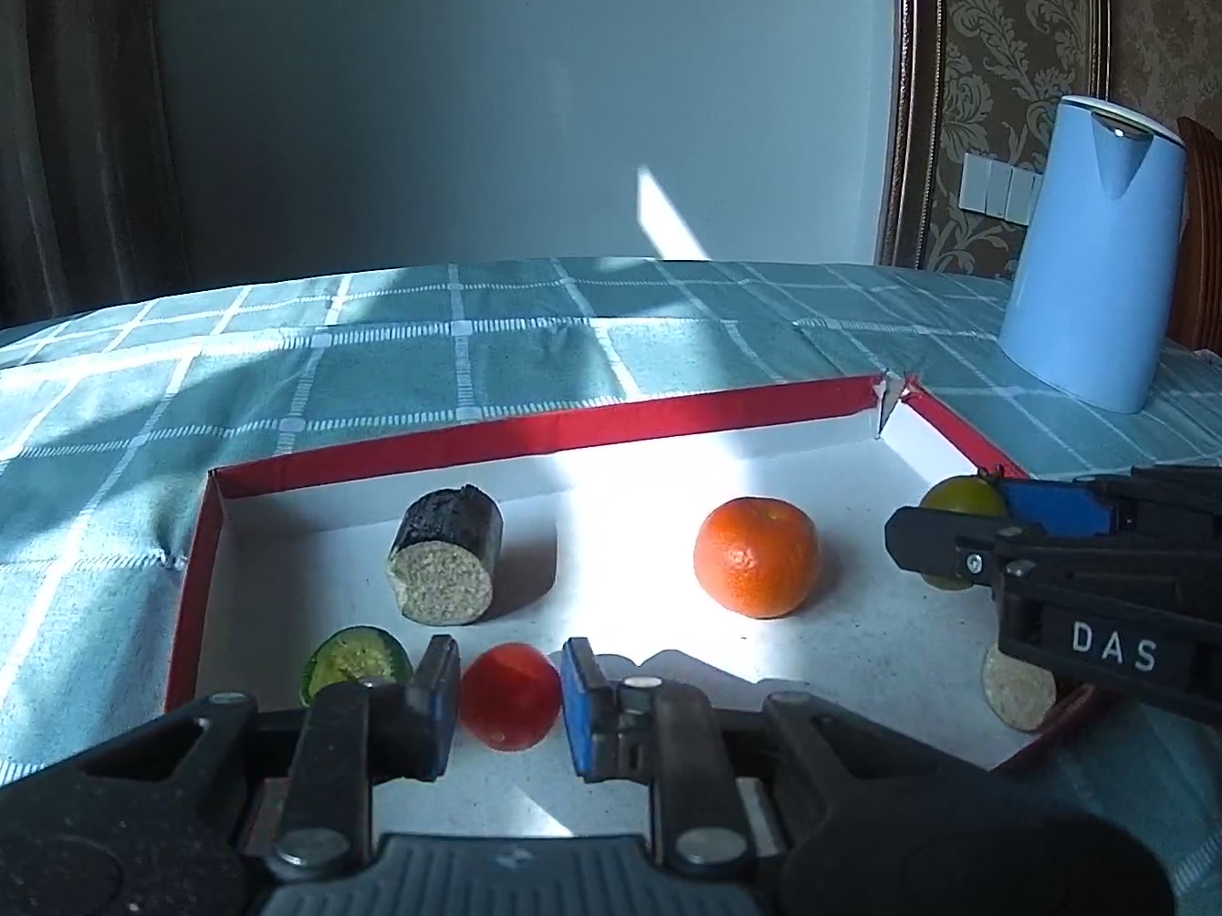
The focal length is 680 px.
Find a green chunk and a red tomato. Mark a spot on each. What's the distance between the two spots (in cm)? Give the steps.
Green chunk: at (361, 650), depth ~ 17.1 cm
Red tomato: at (509, 688), depth ~ 14.4 cm
Gap across the image ~ 3.9 cm
Depth gap = 17.1 - 14.4 = 2.7 cm
Distance = sqrt(gap across the image**2 + depth gap**2) = sqrt(3.9**2 + 2.7**2) = 4.7 cm
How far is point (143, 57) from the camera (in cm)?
90.0
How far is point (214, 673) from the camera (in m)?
0.188
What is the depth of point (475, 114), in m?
0.959
